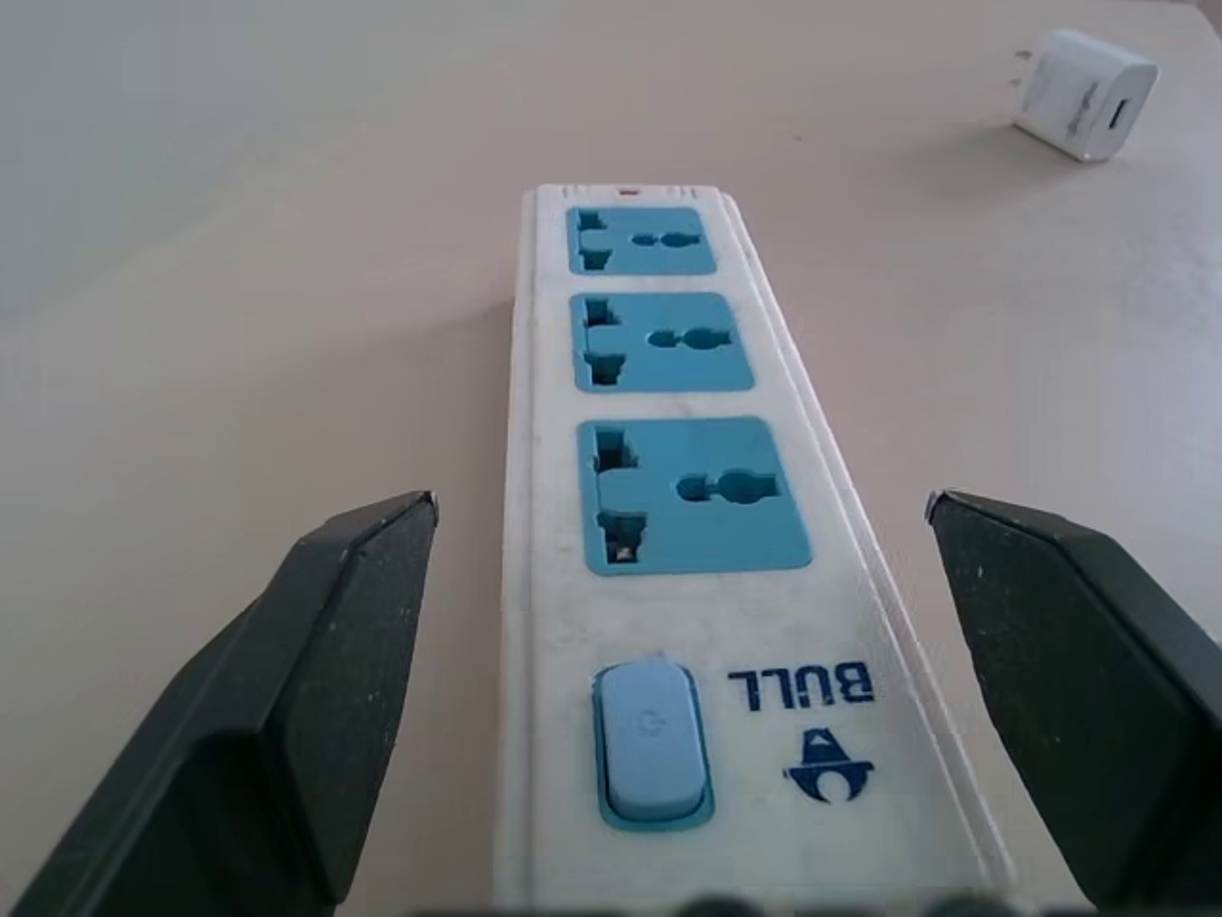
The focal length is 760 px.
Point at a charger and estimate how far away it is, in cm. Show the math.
Pixel: (1083, 92)
Edges: (1023, 74), (1137, 119)
Size in pixels = sqrt((1137 - 1023)^2 + (119 - 74)^2) = 123 px
Real size ≈ 4.6 cm
Depth = focal length * real size / size in pixels = 760 * 4.6 / 123 = 28.4 cm
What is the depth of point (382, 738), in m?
0.085
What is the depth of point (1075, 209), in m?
0.266
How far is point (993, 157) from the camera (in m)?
0.292
